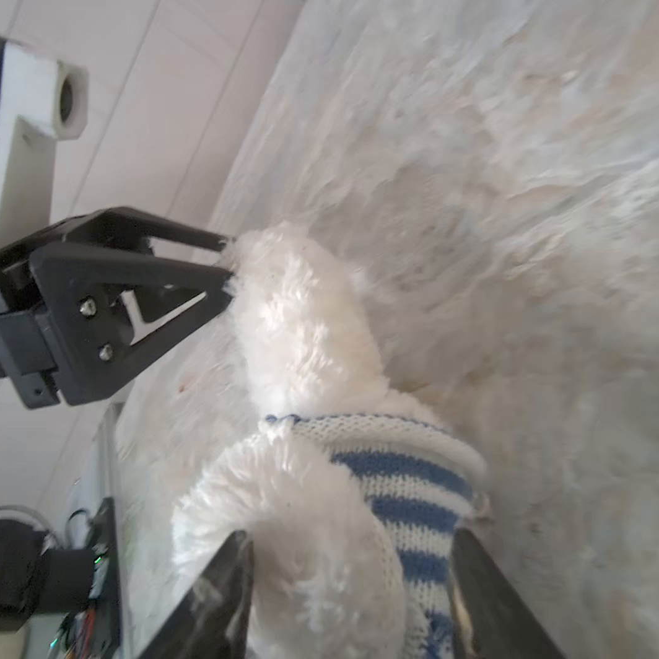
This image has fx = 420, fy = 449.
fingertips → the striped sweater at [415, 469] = 3.8 centimetres
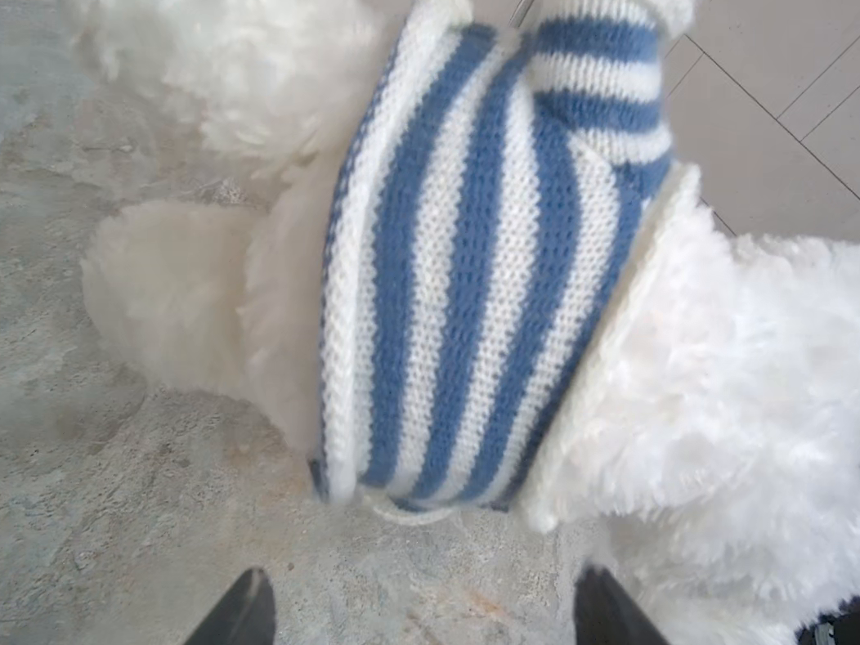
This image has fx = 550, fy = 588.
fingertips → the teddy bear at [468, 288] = 5.9 centimetres
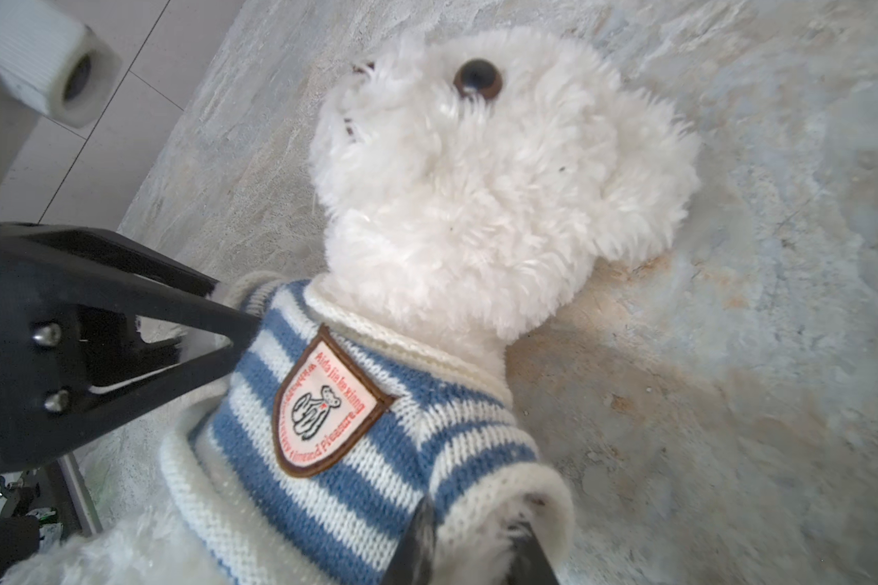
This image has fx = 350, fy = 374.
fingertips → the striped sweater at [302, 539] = 4.4 centimetres
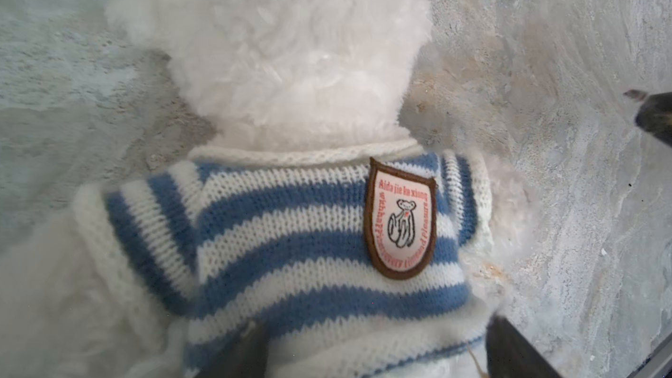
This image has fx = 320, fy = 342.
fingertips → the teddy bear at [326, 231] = 3.3 centimetres
